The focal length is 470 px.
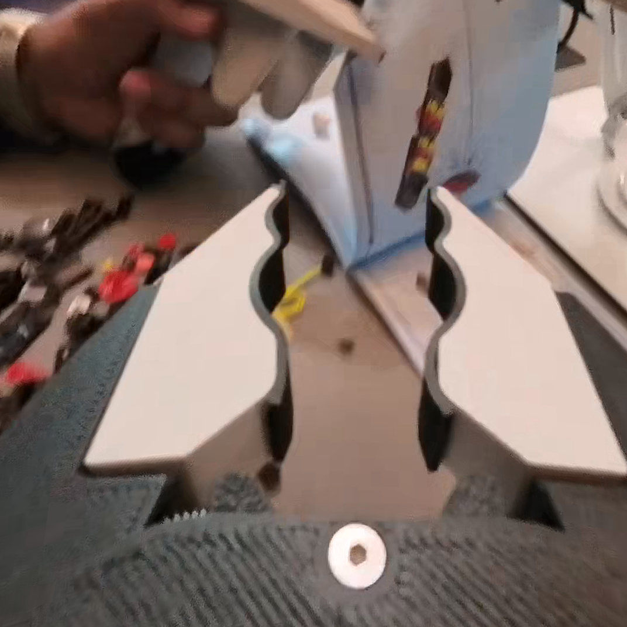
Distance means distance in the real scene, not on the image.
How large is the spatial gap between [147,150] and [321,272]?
11.4 centimetres

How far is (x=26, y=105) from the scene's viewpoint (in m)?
0.240

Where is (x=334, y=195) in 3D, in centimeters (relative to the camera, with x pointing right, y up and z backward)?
(1.3, 6.5, -24.3)

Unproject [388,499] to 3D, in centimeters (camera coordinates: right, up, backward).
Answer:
(3.0, -6.6, -18.9)

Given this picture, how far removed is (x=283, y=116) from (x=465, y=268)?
6.44 inches

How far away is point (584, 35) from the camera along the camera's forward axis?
373 millimetres

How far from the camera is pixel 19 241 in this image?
242 mm

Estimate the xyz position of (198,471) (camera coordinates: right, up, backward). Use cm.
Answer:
(-1.5, -2.0, -7.0)

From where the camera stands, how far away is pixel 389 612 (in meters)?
0.051

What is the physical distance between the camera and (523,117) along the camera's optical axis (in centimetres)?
21.4

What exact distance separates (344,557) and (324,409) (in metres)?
0.150

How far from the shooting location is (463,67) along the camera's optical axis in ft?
0.604

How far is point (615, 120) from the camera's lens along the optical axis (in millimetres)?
281

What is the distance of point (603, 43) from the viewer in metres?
0.223

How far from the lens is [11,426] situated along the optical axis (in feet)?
0.249
